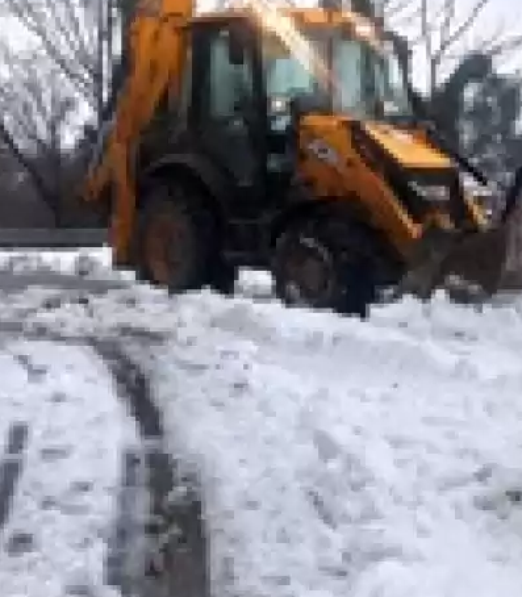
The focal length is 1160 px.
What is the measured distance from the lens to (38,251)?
16.7 metres

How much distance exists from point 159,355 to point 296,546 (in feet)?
10.4

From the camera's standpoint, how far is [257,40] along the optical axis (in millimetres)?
9429

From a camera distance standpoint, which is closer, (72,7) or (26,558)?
(26,558)

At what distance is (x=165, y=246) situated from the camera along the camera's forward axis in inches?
409

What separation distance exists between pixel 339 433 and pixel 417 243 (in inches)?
144

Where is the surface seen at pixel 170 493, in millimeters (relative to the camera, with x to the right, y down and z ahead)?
(-351, 748, 4581)

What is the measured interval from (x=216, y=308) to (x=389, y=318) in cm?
127

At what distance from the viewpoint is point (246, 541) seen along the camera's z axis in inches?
160

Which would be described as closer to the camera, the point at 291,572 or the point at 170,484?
the point at 291,572

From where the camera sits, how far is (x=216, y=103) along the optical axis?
9.92 meters

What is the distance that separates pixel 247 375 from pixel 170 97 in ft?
15.8

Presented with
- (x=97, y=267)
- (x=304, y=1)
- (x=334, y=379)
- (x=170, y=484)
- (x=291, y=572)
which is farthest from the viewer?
(x=304, y=1)

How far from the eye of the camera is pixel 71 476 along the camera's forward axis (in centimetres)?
472

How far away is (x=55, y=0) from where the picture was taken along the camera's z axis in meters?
21.1

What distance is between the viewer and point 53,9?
21.1m

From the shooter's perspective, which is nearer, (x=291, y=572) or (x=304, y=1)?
(x=291, y=572)

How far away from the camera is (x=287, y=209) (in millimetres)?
9247

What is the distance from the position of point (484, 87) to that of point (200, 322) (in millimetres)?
14185

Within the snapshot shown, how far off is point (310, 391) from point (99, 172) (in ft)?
20.9

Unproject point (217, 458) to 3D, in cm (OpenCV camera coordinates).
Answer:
(-18, 66, 494)

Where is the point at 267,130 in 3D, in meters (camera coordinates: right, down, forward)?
(0.05, -1.38, 9.50)

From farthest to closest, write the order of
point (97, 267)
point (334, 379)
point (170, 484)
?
point (97, 267) → point (334, 379) → point (170, 484)
